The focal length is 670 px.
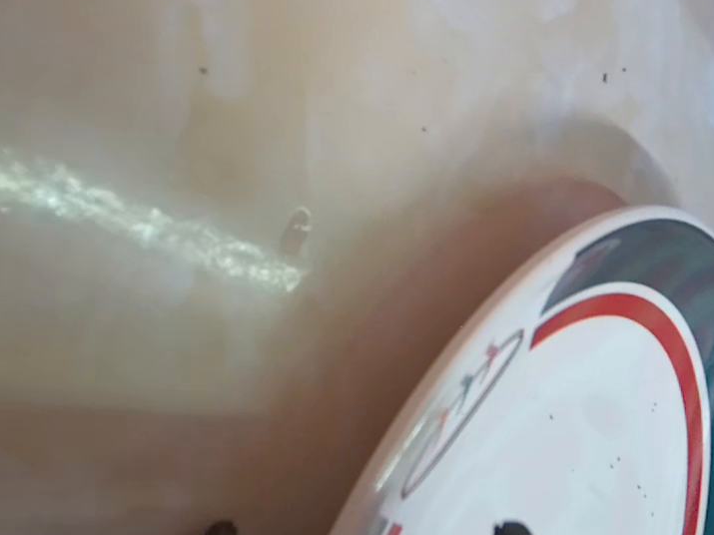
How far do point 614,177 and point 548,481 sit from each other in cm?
6.6

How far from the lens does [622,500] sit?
0.18 meters

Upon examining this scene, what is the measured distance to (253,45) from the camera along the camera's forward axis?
8.7 cm

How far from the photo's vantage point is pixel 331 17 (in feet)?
0.31

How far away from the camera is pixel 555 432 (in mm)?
149

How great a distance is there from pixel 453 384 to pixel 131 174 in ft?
0.17

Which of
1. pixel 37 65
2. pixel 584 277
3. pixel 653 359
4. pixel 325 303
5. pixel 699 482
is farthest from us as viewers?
pixel 699 482

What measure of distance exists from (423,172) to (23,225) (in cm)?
6.3

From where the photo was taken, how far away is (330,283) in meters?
0.10

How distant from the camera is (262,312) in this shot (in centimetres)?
9.8

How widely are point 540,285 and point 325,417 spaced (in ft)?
0.13

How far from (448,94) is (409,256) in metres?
0.03

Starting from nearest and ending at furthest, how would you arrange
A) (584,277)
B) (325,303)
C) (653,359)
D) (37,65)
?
(37,65) < (325,303) < (584,277) < (653,359)

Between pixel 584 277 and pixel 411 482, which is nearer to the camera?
pixel 411 482

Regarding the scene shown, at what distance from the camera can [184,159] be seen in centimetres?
8.5

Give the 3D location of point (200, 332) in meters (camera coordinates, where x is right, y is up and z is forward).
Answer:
(-0.021, -0.008, 0.092)

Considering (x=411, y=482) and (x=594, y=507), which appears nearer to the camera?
(x=411, y=482)

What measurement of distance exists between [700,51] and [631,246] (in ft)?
0.24

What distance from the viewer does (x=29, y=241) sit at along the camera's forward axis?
0.248 ft

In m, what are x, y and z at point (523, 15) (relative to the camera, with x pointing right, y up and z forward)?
(0.032, 0.045, 0.122)

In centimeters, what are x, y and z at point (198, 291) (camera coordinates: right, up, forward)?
(-2.1, -0.2, 9.1)

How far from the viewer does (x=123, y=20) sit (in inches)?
2.99

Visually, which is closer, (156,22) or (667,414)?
(156,22)
